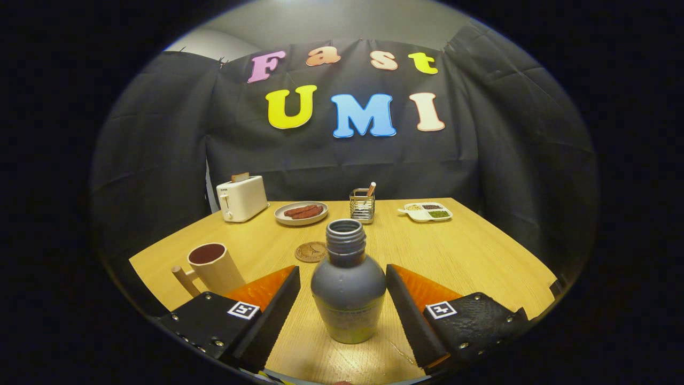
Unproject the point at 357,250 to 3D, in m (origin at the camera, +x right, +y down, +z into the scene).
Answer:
(0.007, 0.040, 0.116)

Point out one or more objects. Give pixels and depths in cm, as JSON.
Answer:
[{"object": "bottle", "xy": [348, 299], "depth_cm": 10.6}, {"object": "table", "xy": [481, 256], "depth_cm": 27.5}]

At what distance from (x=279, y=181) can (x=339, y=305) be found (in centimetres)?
87.9

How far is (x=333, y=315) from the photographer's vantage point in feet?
0.37

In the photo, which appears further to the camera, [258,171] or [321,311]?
[258,171]

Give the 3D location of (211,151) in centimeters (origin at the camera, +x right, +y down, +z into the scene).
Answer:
(-91.7, -37.4, 88.5)

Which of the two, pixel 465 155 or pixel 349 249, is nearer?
pixel 349 249

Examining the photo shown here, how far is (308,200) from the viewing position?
35.04 inches

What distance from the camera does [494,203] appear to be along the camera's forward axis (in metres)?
0.56

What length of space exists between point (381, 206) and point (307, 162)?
0.46 metres

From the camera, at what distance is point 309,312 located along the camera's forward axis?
0.682 ft

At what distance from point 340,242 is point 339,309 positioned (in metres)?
0.06

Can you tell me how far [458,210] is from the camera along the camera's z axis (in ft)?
1.75

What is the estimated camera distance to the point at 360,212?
0.53 m

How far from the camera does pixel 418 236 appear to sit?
40.9 centimetres

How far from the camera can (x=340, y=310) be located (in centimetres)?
10.9

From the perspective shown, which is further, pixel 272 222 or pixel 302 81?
pixel 302 81

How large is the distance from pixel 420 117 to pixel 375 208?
584 mm
